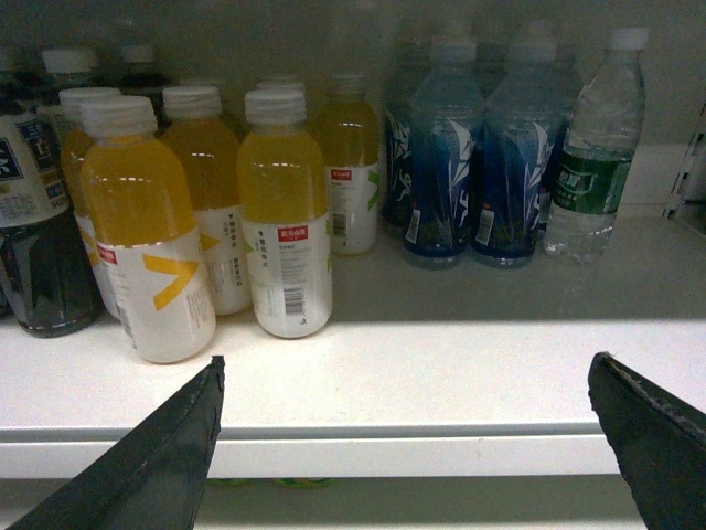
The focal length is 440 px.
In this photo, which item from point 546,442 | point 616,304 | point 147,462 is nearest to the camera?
point 147,462

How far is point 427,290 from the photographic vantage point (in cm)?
41.5

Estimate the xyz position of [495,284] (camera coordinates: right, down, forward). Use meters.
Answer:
(0.130, 0.011, 0.424)

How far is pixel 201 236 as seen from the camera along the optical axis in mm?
328

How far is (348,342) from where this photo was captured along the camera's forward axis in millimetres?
347

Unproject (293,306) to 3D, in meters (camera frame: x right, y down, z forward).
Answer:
(-0.052, 0.026, 0.343)

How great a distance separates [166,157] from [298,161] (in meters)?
0.084

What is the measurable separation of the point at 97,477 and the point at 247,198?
25.5 cm

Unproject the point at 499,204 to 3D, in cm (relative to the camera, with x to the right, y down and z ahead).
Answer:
(13.6, -6.7, 43.3)

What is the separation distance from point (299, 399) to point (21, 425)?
177 mm

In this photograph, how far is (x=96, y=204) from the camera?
10.77 inches

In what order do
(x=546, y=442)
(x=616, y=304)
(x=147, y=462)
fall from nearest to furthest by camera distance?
(x=147, y=462)
(x=546, y=442)
(x=616, y=304)

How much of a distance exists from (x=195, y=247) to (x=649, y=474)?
28.7 centimetres

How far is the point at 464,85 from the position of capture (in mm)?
405

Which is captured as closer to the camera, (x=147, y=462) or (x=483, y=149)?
(x=147, y=462)

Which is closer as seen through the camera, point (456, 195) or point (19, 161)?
point (19, 161)

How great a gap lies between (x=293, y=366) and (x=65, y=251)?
19.8 centimetres

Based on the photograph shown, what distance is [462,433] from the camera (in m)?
0.285

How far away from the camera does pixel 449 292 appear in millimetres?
413

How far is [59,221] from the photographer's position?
328 mm

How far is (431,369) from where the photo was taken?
32.5 cm

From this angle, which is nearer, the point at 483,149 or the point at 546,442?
the point at 546,442

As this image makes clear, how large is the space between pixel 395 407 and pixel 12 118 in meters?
0.323
